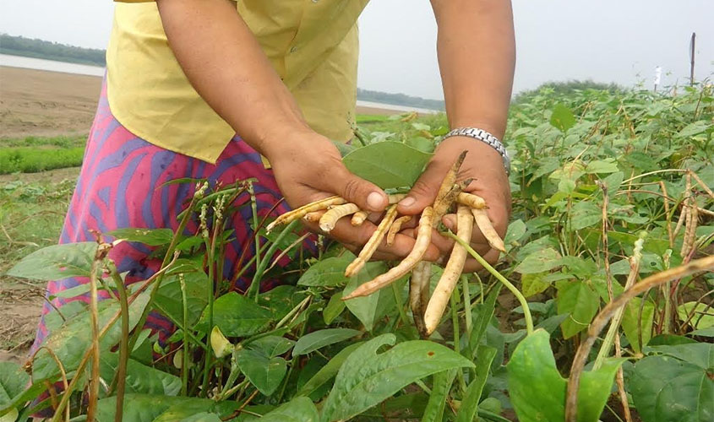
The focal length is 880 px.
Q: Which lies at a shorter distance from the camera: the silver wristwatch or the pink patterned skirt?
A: The silver wristwatch is nearer the lens.
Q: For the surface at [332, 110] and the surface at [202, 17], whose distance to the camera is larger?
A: It's the surface at [332, 110].
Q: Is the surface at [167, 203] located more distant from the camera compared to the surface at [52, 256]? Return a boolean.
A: true
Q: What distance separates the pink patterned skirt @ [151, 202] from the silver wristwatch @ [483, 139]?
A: Best guess: 47.6 cm.
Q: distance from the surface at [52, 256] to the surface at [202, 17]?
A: They're about 27.5 cm apart.
